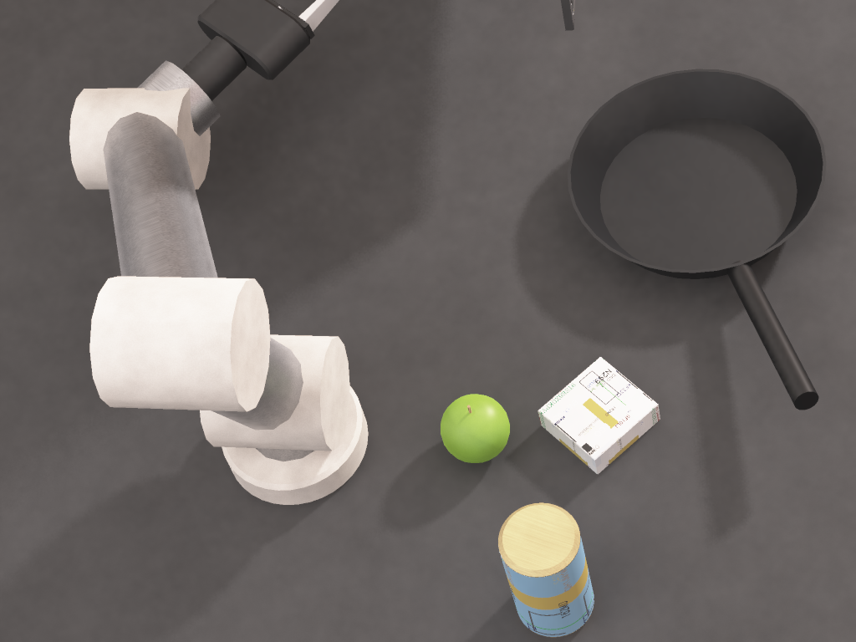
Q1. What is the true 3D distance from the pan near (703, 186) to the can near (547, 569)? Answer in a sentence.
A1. The can near (547, 569) lies at a distance from the pan near (703, 186) of about 0.49 m.

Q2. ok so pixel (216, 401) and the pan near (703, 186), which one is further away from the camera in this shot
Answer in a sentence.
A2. Comparing pixel (216, 401) with the pan near (703, 186), the object at greater depth is the pan near (703, 186).

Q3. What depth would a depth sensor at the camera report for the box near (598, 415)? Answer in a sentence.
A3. Relative to the camera, the box near (598, 415) sits at a depth of 1.73 m.

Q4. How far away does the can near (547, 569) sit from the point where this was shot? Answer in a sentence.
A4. The distance from the camera to the can near (547, 569) is 1.55 m.

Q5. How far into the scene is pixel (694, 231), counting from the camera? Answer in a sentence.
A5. The estimated depth of pixel (694, 231) from the camera is 1.85 m.

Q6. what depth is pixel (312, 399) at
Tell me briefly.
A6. Measured from the camera, pixel (312, 399) is 1.66 m away.

